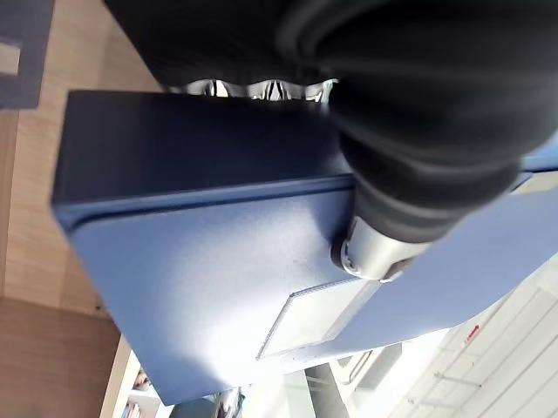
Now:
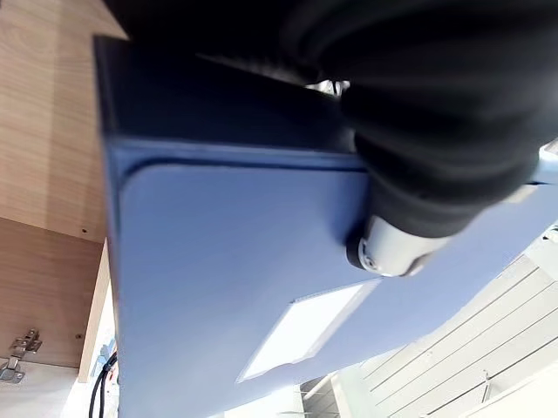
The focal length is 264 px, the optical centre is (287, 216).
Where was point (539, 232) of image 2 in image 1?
out of view
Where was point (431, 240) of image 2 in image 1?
on the gripper
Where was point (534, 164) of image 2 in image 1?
on the gripper
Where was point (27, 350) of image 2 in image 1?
out of view
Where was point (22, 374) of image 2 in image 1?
out of view
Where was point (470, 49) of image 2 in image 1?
on the gripper
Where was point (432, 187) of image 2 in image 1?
on the gripper
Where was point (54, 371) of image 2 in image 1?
out of view
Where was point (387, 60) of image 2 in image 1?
on the gripper
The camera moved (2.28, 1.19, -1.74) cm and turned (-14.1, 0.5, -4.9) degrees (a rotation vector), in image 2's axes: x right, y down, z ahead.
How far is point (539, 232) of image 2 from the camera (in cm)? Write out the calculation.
Same point in image 1: out of view, so can't triangulate
Estimated depth ≈ 16.3 cm
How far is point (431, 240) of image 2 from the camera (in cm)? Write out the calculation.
Same point in image 1: it moves with the camera, so can't triangulate
Estimated depth ≈ 8.0 cm
